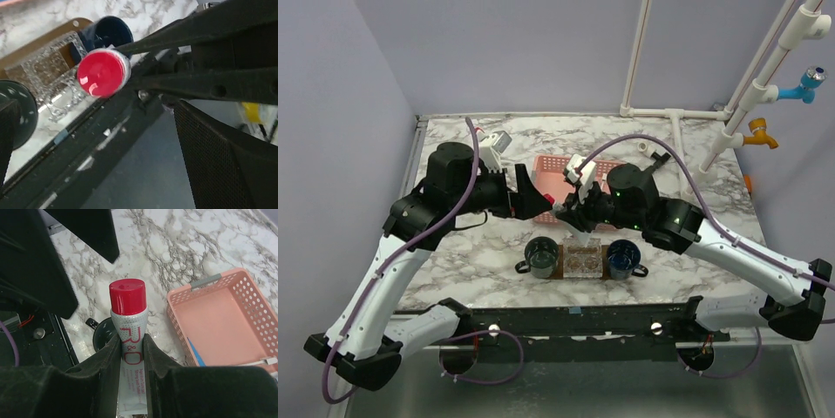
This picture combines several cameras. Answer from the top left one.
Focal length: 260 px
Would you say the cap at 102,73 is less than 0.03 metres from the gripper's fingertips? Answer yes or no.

yes

